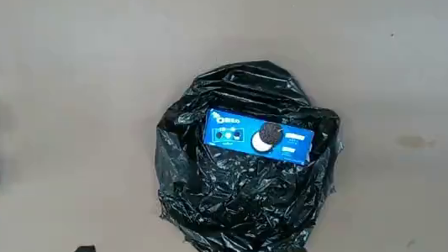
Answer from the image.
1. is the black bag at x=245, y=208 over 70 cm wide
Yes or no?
No
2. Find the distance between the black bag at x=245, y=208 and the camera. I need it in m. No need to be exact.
0.63
